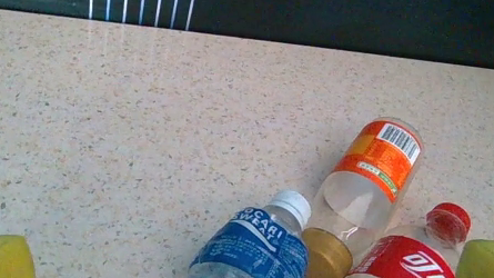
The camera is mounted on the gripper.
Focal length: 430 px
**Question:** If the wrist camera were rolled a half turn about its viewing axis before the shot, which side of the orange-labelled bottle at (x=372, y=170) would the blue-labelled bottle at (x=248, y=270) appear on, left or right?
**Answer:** right

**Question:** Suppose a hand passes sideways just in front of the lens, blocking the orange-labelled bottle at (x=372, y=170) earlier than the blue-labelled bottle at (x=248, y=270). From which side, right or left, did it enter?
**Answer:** right

